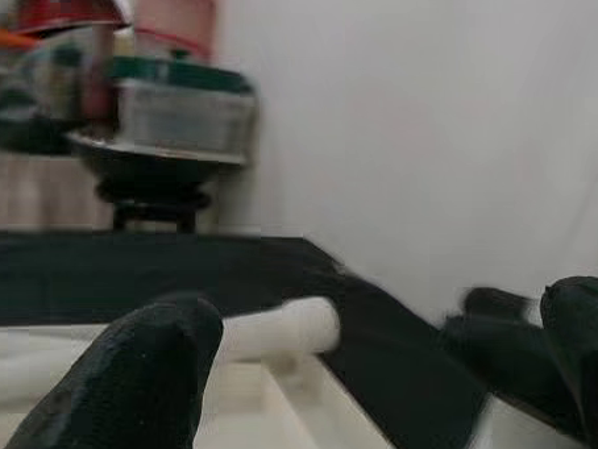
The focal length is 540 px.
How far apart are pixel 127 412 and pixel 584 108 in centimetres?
58.6

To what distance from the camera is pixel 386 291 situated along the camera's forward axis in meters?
0.811

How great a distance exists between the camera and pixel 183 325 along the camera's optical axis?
0.086m

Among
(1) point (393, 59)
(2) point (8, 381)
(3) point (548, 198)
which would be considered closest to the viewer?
(2) point (8, 381)

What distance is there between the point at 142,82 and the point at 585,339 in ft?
3.897

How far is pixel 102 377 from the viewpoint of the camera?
0.072m

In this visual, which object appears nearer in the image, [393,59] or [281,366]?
[281,366]

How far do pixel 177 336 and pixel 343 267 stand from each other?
2.696 ft

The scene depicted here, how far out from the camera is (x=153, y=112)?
1187 millimetres

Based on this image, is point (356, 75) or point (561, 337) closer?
point (561, 337)

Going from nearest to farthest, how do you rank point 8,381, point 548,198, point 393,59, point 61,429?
point 61,429 < point 8,381 < point 548,198 < point 393,59

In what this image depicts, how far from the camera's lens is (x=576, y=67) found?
1.808ft

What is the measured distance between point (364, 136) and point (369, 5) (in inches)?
8.75

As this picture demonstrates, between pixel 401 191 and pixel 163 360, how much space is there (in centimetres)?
75.6

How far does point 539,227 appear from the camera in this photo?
1.897 feet

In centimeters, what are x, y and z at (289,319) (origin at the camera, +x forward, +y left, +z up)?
(45.2, 0.8, -8.0)

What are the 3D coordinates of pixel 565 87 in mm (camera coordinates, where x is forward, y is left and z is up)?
(561, -290, 149)

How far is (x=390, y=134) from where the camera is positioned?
2.758 feet

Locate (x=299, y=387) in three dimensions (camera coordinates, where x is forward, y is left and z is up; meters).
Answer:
(0.442, -0.001, -0.136)

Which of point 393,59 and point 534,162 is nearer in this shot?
point 534,162

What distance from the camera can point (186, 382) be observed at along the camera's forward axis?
0.266 feet

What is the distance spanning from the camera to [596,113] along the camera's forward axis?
52.5 cm

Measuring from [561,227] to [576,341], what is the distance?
52.5 cm
